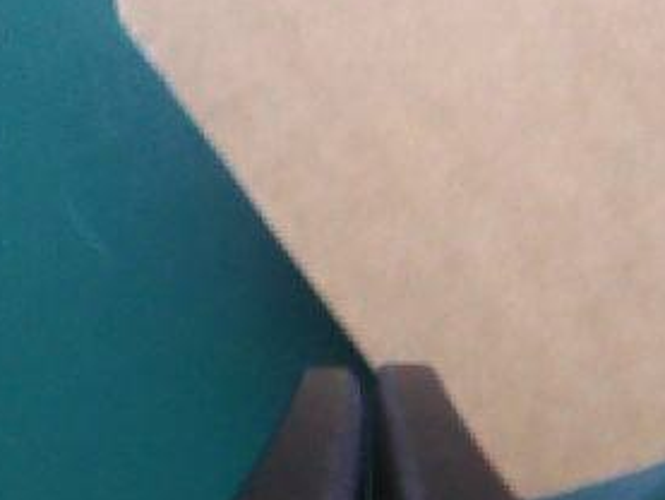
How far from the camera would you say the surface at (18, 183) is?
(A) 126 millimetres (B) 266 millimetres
(B)

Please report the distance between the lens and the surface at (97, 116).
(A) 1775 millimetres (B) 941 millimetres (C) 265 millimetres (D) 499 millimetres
(C)

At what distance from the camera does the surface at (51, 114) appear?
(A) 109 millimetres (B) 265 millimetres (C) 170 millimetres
(B)

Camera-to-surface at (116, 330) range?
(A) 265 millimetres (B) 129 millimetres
(A)

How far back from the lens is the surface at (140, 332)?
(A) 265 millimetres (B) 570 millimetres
(A)

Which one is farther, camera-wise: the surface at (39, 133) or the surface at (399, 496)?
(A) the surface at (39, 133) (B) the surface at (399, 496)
(A)

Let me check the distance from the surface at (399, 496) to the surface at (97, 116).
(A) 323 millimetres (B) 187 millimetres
(B)

